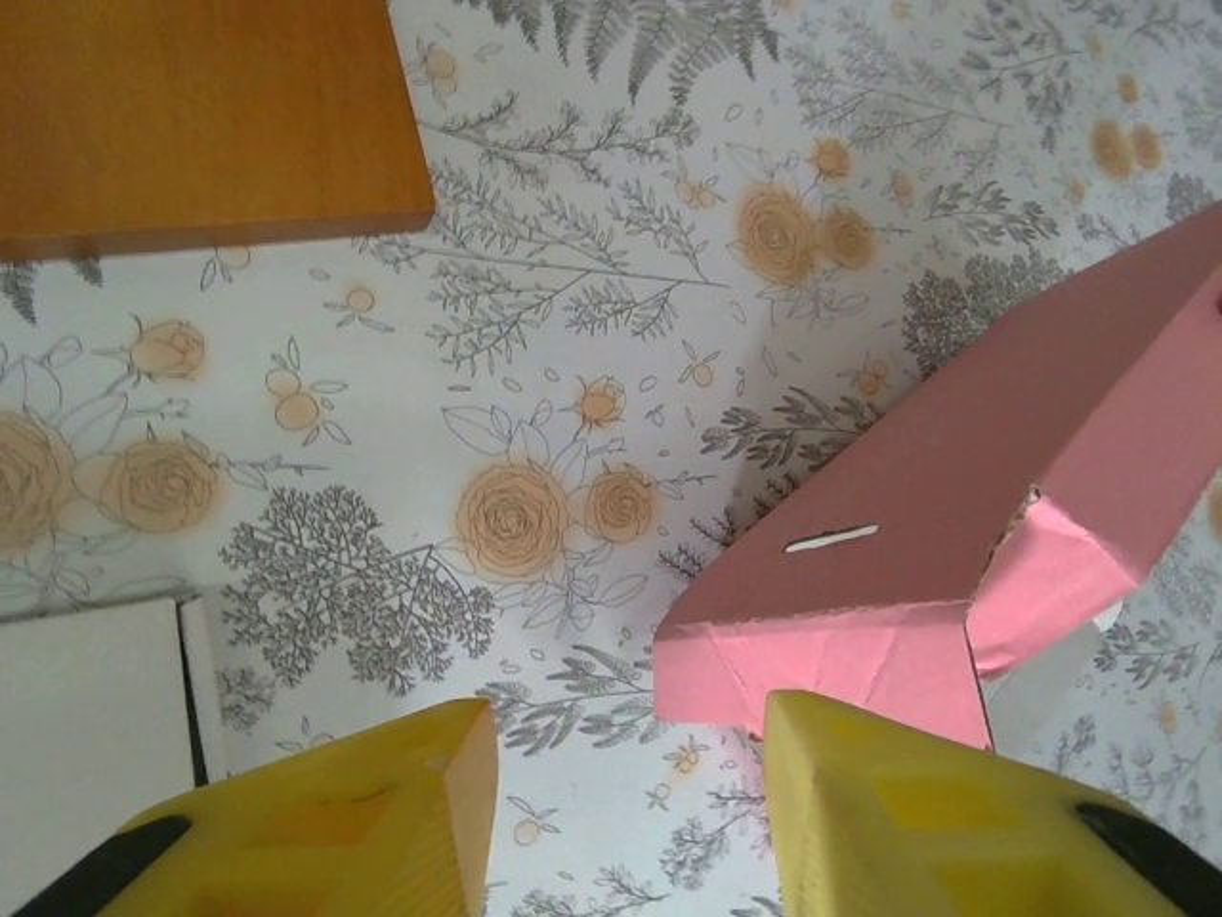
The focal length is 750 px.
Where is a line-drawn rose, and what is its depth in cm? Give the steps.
Location: (35, 457)
Edge pixels: (36, 421), (36, 541)
Size in pixels = 541 - 421 = 120 px
Actual size: about 3.3 cm
Depth = focal length * actual size / size in pixels = 750 * 3.3 / 120 = 20.6 cm
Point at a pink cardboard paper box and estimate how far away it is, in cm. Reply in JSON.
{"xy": [1079, 405], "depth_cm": 16.9}
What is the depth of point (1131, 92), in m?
0.475
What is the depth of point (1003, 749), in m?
0.344
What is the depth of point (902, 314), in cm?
35.6
